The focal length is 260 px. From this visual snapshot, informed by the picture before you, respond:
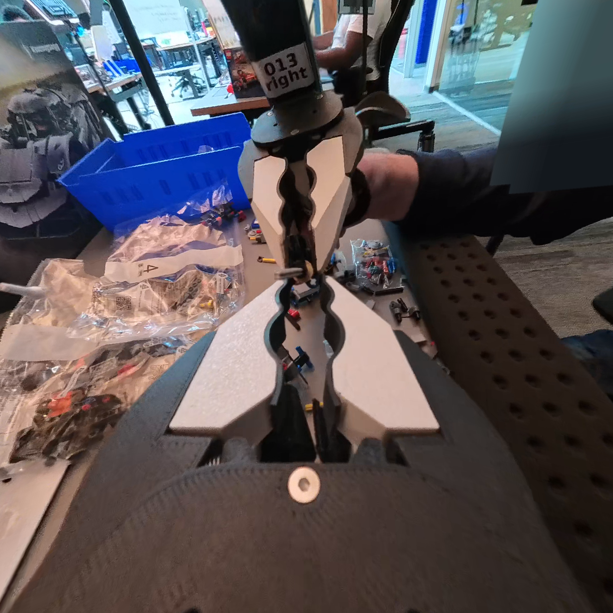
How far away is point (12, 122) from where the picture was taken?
35.5 cm

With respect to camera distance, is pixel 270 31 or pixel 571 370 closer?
pixel 270 31

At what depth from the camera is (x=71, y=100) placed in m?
0.447

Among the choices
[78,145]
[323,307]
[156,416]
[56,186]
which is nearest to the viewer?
[156,416]

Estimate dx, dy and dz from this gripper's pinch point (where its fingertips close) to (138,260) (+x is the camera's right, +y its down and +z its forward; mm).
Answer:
(-235, -49, 208)

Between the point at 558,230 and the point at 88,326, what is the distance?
550 mm

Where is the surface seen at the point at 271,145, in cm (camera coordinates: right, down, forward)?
(-2.6, -11.9, 19.0)

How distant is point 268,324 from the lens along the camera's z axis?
3.82 inches

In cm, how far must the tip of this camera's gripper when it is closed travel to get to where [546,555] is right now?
12.9

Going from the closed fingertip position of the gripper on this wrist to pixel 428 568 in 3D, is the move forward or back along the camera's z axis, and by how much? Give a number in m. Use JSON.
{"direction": "back", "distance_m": 0.112}

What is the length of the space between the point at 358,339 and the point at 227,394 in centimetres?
4.6

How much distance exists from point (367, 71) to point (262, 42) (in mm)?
1844

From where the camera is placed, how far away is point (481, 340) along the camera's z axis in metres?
0.220

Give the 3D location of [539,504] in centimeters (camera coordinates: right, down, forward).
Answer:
(13.5, 11.5, 14.9)

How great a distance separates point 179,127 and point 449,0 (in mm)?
4124

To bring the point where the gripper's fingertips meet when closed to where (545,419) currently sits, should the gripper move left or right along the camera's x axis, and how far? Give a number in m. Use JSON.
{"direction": "right", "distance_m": 0.163}

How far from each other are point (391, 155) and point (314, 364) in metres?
0.235

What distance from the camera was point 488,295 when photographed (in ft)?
0.826

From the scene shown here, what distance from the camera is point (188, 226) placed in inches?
15.82

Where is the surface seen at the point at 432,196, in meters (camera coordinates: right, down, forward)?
(0.139, -0.121, 0.284)

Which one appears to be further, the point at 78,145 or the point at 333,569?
the point at 78,145

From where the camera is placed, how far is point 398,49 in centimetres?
410.6

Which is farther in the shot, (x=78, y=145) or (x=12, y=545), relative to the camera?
(x=78, y=145)

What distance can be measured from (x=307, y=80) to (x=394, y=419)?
0.784ft

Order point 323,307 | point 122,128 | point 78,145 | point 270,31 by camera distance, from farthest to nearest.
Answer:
point 122,128 → point 78,145 → point 270,31 → point 323,307

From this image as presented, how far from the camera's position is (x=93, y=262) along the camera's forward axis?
41.3 centimetres

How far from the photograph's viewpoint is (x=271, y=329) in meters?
0.097
